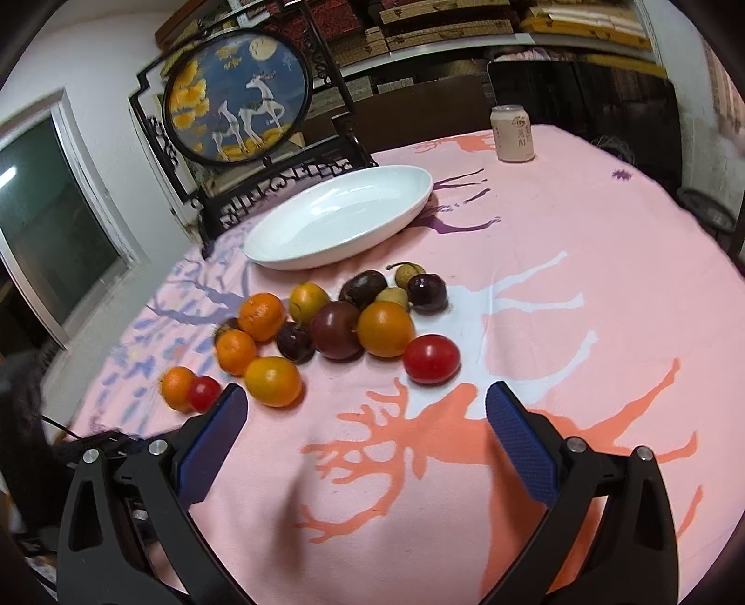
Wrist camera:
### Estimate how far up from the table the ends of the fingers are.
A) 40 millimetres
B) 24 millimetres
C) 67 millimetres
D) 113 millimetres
A) 40 millimetres

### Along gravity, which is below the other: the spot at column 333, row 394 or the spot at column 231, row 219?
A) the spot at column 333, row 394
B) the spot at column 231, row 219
A) the spot at column 333, row 394

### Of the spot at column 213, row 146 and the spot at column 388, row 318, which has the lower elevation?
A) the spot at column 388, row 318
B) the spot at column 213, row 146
A) the spot at column 388, row 318

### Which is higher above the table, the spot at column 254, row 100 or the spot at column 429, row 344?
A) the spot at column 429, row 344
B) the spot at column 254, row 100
B) the spot at column 254, row 100

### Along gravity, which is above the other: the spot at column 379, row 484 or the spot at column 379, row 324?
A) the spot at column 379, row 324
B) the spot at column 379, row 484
A) the spot at column 379, row 324

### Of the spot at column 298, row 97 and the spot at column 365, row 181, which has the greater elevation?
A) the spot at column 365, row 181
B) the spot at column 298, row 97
B) the spot at column 298, row 97

